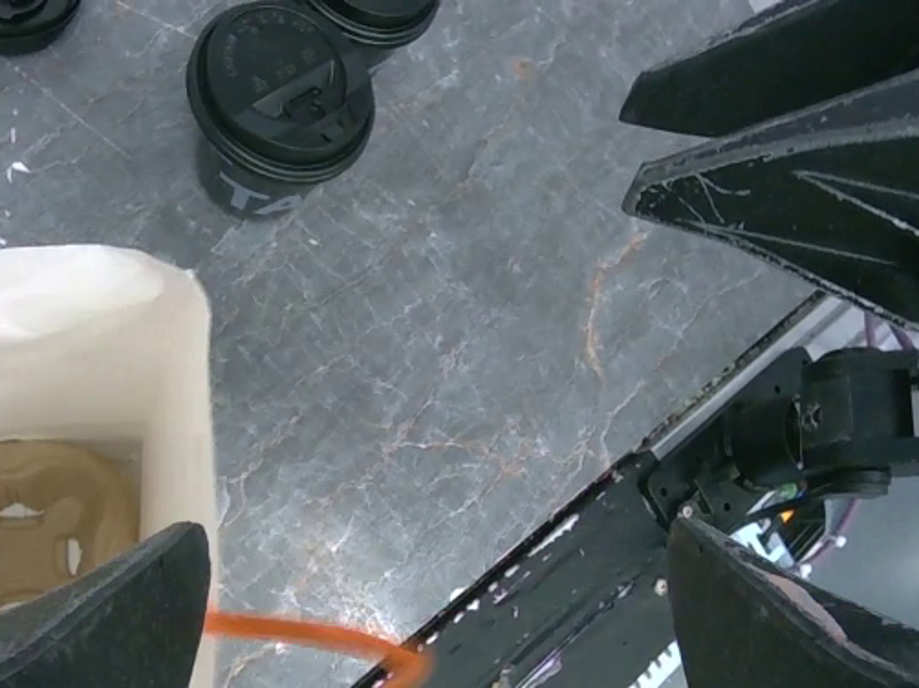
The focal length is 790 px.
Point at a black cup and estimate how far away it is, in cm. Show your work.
Pixel: (279, 83)
Edge pixels: (194, 118), (372, 95)
Apparent size = √((372 − 194)² + (118 − 95)²) = 179 px
Physical size ≈ 8.5 cm
Depth = focal length × physical size / apparent size = 790 × 8.5 / 179 = 37.5 cm
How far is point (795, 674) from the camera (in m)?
0.094
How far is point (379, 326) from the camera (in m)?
0.484
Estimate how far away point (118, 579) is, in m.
0.112
